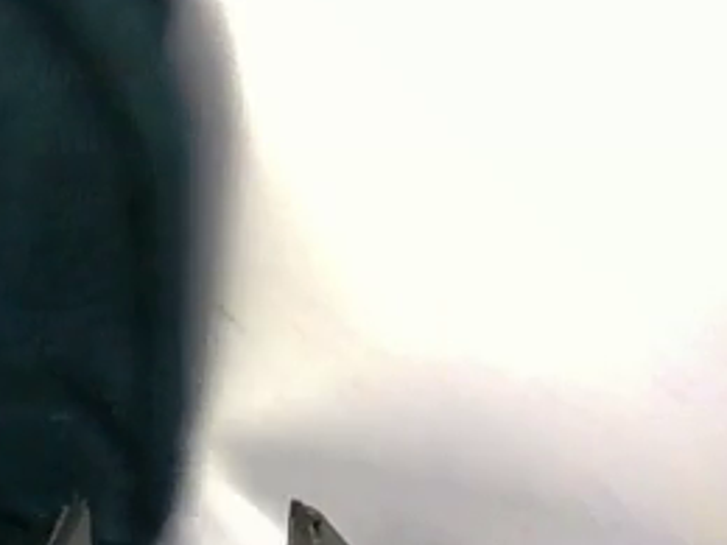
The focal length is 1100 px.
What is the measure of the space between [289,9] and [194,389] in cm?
6.2

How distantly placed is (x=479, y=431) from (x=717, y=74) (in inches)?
2.12

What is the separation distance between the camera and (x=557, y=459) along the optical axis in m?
0.139

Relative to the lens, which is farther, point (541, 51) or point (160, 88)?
point (160, 88)

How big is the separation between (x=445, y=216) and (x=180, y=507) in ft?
0.259

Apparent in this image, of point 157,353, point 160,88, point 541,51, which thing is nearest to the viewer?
point 541,51

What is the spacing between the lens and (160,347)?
15.9 centimetres

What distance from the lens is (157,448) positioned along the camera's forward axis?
0.170 m

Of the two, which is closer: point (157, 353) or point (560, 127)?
point (560, 127)

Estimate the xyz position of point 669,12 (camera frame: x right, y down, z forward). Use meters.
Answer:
(0.028, -0.024, 0.110)

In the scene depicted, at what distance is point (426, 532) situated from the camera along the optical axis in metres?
0.156

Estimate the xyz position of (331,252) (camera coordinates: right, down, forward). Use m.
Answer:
(-0.004, -0.002, 0.142)

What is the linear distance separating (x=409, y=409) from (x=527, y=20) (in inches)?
2.12

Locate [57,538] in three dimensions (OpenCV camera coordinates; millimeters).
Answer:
(-36, 31, 124)

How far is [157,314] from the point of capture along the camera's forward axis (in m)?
0.156

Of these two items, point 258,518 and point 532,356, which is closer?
point 532,356

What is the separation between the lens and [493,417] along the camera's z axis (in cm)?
14.1

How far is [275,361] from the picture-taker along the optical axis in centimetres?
15.6

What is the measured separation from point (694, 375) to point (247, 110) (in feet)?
0.201

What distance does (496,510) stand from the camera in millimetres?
147

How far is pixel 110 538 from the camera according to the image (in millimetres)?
180

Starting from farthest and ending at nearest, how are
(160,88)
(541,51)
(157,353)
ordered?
(157,353) > (160,88) > (541,51)

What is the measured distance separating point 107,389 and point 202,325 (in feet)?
0.062
